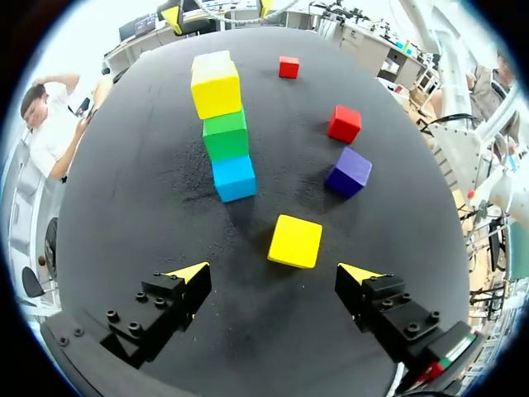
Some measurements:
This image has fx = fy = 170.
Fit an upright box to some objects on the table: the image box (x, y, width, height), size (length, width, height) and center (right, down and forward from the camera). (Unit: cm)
1. blue cube: [212, 155, 45, 48], [3.0, 2.5, 3.2], [-2.4, -1.3, 14.1] cm
2. purple cube: [325, 147, 47, 51], [3.5, 3.1, 3.0], [7.6, -2.1, 14.9] cm

